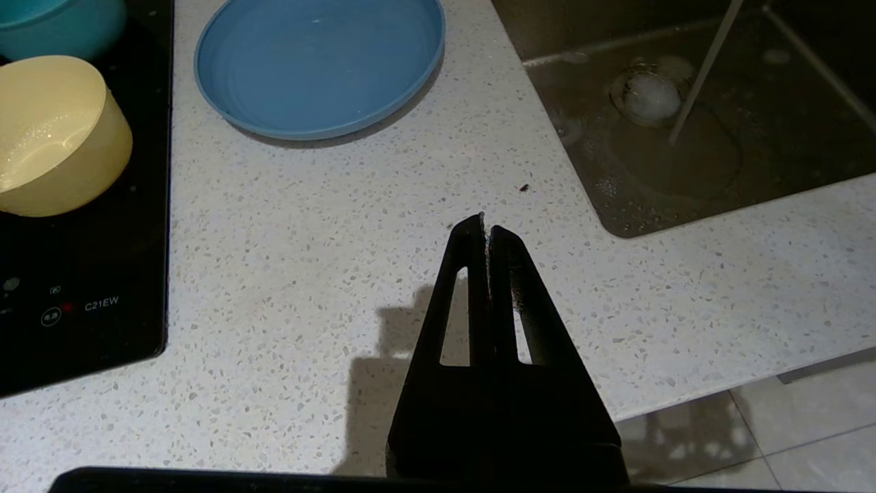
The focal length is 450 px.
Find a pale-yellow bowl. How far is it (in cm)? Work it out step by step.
Position in the image: (59, 133)
Edge pixels: (66, 55), (66, 212)
Apparent size = 212 - 55 = 157 px
True size ≈ 11.2 cm
Distance = focal length × true size / apparent size = 450 × 11.2 / 157 = 32.1 cm
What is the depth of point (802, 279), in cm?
26.9
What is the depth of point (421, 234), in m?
0.30
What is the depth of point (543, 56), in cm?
65.5
